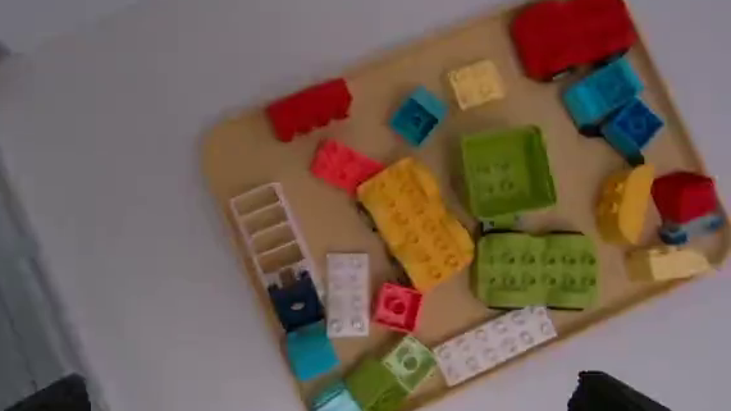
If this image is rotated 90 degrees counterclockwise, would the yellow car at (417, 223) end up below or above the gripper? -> Above.
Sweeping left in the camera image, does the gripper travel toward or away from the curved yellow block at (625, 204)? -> Away from.
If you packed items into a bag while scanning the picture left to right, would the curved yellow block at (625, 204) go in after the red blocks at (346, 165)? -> Yes.
